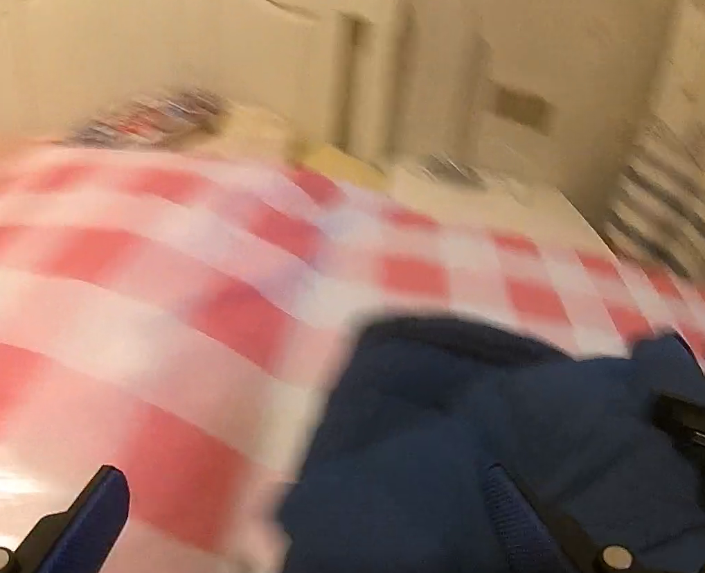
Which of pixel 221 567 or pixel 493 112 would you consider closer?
pixel 221 567

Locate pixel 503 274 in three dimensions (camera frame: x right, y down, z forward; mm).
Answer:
(141, -15, 383)

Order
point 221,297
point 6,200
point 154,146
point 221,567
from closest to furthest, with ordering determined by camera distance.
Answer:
point 221,567 < point 221,297 < point 6,200 < point 154,146

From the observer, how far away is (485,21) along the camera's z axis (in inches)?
35.76

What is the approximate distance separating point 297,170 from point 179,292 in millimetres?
237

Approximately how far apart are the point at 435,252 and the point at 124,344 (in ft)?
0.936

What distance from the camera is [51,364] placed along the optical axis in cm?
16.6

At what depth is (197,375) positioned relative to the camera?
206 mm

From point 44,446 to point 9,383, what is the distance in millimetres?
42

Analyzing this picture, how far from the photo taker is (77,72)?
0.948 m

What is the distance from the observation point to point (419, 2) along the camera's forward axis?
0.898m

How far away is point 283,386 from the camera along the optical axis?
238 mm

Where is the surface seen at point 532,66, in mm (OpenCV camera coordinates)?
(487, -598, 961)

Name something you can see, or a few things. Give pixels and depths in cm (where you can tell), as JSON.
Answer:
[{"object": "navy garment", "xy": [431, 517]}, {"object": "checked cover", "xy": [43, 282], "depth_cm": 20.6}]

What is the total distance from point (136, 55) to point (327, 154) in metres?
0.608

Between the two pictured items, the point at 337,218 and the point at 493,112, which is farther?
the point at 493,112

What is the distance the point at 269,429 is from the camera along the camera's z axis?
0.212 meters

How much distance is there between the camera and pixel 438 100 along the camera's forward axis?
1.043 metres
